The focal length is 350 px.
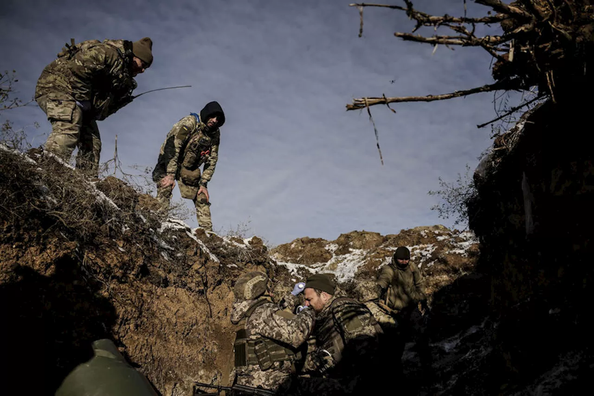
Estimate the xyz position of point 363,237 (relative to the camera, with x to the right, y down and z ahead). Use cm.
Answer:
(254, 152, 1322)

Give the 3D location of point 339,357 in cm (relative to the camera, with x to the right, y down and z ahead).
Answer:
(45, 165, 360)

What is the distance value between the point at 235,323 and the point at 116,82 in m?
3.84

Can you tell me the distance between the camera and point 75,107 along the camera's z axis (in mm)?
4613

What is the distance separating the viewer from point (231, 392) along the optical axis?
378cm

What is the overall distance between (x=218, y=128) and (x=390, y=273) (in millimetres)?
4299

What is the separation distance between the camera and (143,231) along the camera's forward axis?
4793mm

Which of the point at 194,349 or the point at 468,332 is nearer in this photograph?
the point at 194,349

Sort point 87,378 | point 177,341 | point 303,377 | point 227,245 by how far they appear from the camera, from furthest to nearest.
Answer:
point 227,245 → point 177,341 → point 303,377 → point 87,378

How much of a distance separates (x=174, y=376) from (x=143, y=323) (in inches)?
29.4

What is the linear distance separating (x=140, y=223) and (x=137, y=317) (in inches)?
51.8

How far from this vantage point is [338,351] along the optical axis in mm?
3627

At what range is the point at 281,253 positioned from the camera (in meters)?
13.3

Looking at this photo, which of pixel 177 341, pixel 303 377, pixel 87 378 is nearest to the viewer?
pixel 87 378

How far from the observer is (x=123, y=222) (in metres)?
4.53

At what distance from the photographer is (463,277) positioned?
8.20 m

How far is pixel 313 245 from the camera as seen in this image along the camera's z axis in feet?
43.8

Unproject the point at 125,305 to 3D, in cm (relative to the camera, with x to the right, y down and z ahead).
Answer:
(-194, 121, 392)

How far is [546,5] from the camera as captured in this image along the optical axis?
246 cm

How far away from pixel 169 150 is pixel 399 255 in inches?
180

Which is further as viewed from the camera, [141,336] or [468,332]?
[468,332]

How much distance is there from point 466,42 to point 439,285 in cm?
757

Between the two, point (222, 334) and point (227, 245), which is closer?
point (222, 334)
